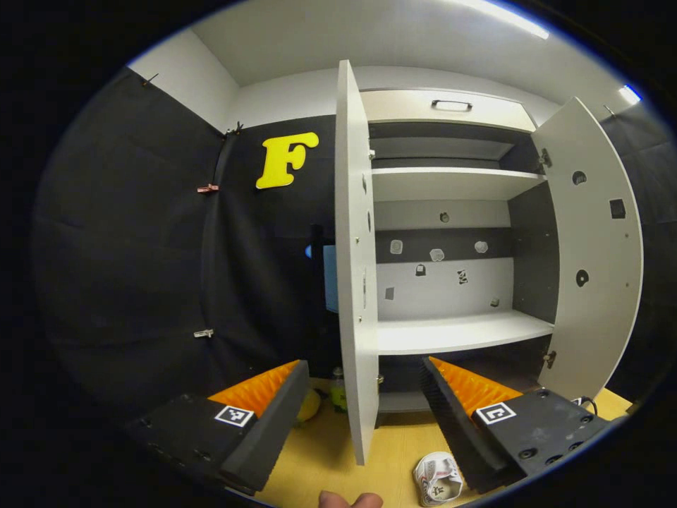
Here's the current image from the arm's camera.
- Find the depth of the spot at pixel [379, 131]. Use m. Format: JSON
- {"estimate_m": 0.516}
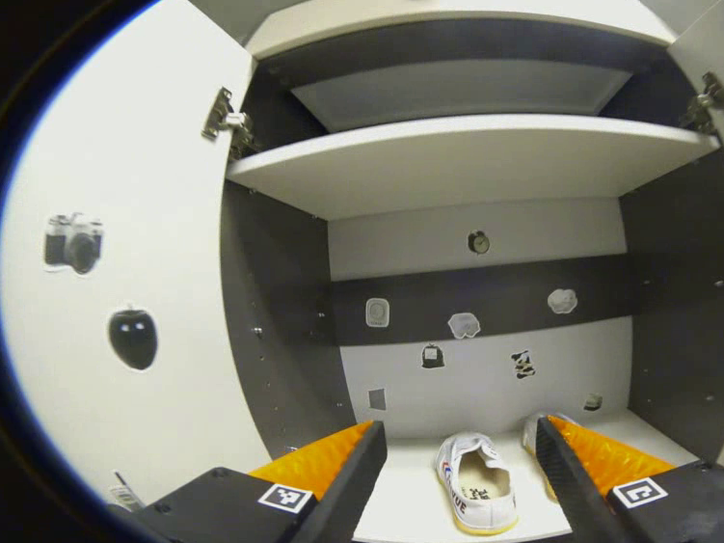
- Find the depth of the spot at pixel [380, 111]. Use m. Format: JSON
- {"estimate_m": 0.439}
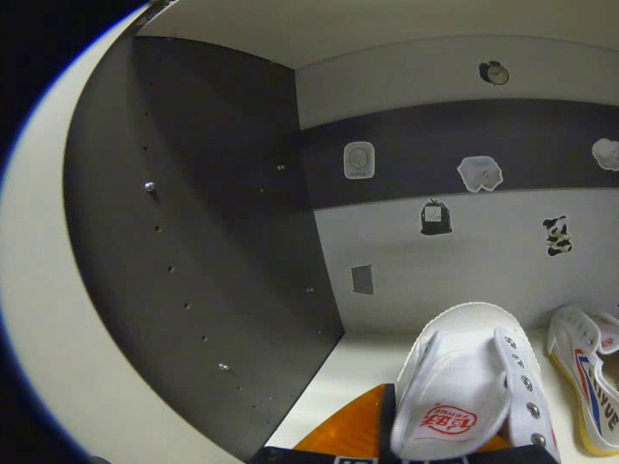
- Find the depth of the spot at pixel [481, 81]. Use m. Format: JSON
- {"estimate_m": 0.215}
